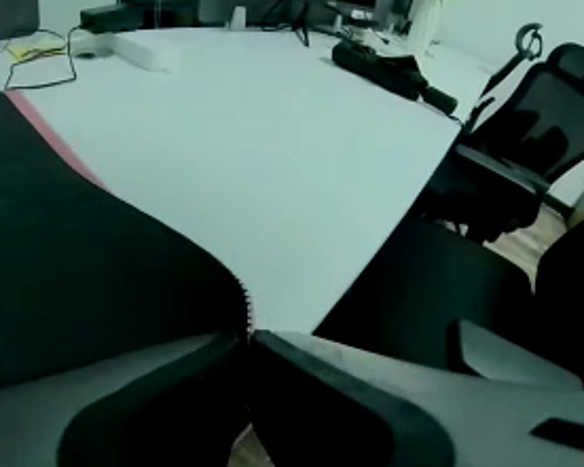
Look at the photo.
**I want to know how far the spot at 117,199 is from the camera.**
0.200 m

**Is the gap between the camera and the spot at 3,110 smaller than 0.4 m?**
Yep

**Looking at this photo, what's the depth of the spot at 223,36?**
0.619 m

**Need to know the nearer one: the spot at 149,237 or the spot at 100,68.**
The spot at 149,237

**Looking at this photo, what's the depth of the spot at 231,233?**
0.222 m

